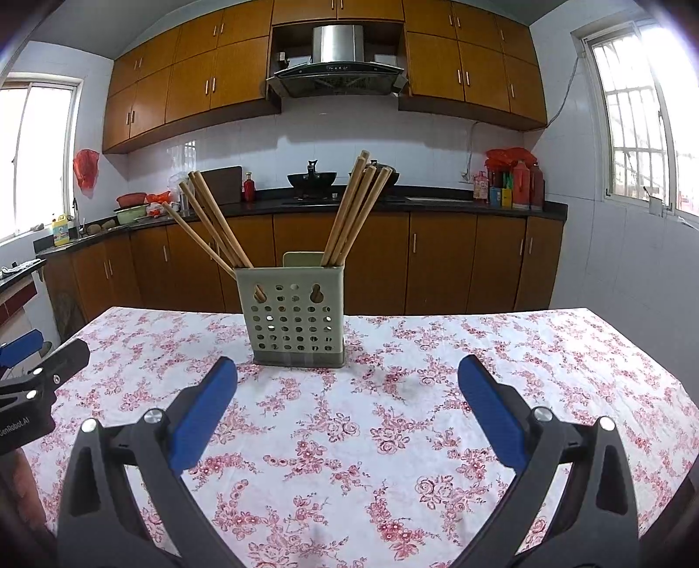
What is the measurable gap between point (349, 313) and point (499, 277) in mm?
1009

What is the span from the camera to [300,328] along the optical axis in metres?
0.34

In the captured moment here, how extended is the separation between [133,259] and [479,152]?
2.79 meters

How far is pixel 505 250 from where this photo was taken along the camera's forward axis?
149.4cm

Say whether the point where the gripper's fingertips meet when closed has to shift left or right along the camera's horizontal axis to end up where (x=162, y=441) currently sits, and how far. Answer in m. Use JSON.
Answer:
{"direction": "left", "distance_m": 0.056}

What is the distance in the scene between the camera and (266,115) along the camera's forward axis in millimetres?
1701

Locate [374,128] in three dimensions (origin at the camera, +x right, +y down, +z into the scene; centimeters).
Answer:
(19.2, -117.7, 176.9)

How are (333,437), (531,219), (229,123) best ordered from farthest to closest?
(229,123)
(531,219)
(333,437)

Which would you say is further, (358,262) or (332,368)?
(358,262)

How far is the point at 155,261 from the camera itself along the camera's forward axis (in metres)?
1.51

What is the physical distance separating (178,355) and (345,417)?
28.5 cm

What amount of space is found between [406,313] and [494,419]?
5.304 ft

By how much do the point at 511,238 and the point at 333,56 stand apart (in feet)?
5.51

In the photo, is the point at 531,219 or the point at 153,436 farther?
the point at 531,219

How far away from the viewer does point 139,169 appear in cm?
180.5

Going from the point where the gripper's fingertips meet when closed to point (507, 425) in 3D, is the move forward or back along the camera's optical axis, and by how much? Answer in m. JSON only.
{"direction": "back", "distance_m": 0.063}

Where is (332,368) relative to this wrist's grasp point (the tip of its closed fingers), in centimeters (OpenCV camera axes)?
(-2.4, 7.7, 22.9)

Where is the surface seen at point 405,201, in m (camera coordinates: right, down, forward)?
(0.353, -0.521, 1.584)

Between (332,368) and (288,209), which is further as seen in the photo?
(288,209)

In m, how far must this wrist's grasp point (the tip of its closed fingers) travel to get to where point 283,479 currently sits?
0.16

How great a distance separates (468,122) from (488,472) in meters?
2.30

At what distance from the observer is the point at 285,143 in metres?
1.80

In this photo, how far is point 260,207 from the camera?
1.47 meters

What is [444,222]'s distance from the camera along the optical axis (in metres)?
1.45

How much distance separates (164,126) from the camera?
4.561 ft

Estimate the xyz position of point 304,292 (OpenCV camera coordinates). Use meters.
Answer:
(-0.052, 0.008, 0.316)

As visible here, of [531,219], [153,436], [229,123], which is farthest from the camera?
[229,123]
